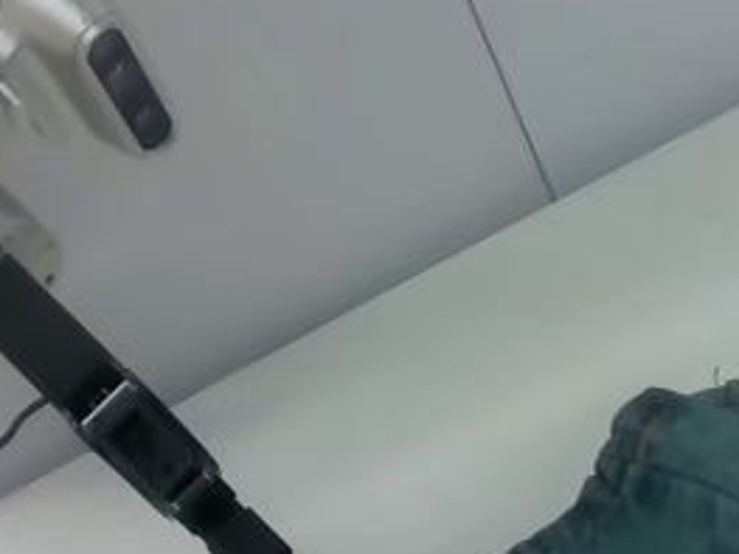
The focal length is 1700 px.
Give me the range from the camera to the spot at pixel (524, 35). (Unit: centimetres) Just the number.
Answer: 88.9
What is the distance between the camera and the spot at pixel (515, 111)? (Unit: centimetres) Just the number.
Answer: 89.9
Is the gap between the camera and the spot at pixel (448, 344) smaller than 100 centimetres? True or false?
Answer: true
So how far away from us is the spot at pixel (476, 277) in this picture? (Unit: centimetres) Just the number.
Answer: 85.5
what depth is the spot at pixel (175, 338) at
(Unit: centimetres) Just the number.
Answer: 88.1
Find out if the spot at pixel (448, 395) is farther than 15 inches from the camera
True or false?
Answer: true
